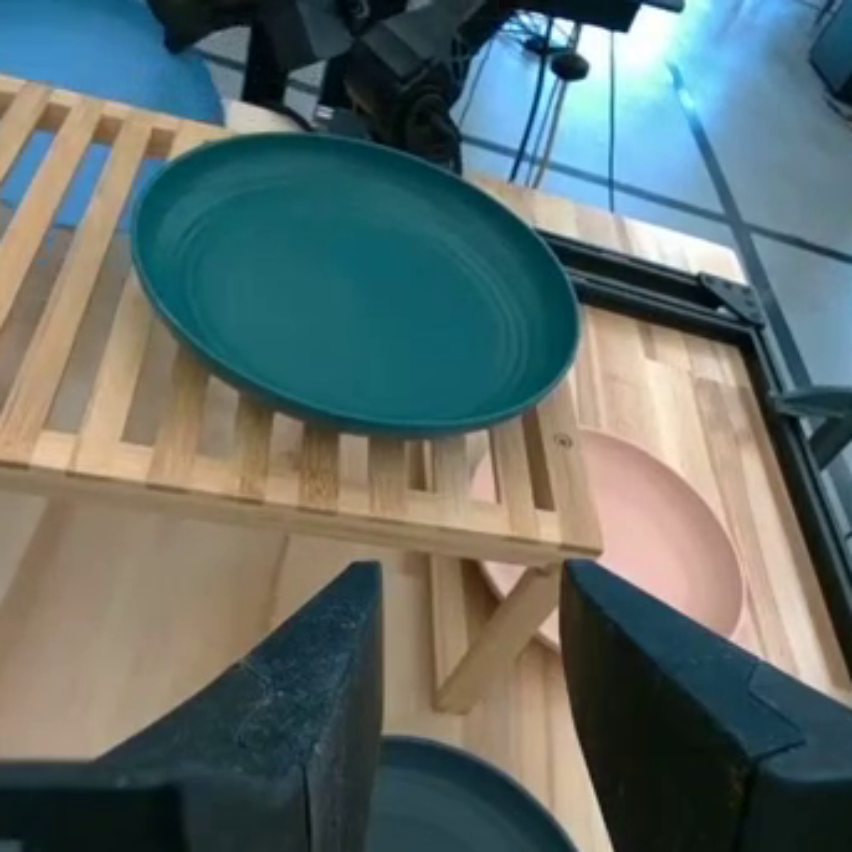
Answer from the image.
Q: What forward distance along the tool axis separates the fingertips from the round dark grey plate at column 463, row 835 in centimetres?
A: 20.2 centimeters.
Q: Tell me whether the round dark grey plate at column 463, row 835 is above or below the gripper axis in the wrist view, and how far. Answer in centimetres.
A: Down: 25.4 centimeters.
